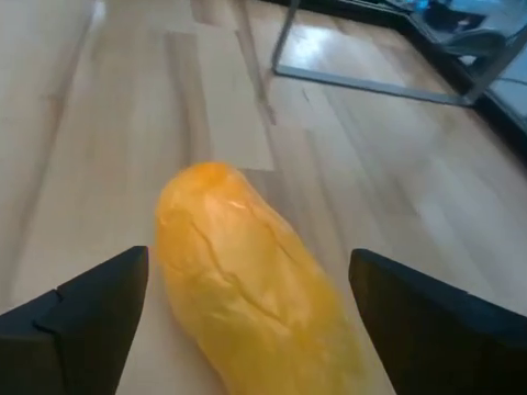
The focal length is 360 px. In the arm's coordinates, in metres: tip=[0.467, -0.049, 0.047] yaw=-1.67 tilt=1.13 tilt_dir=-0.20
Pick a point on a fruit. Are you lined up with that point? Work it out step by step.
Fruit: at (247, 296)
Going straight down, the gripper lands at: (245, 280)
Offset right in the image ≈ 0.000 m
Offset up in the image ≈ -0.004 m
Image right, in the arm's axes = (cos(yaw), sin(yaw)) = (cos(-1.67), sin(-1.67)) = (-0.099, -0.995)
Image up, in the arm's axes = (-sin(yaw), cos(yaw)) = (0.995, -0.099)
Move = offset right * image right + offset up * image up = 0.000 * (-0.099, -0.995) + (-0.004) * (0.995, -0.099) = (-0.004, 0.000) m
Goal = tip + move = (0.467, -0.049) + (-0.004, 0.000) = (0.463, -0.049) m
Length of the move = sqrt((-0.004)^2 + 0.000^2) = 0.004 m
Lined up (within 0.02 m)? 0.004 < 0.02, so yes
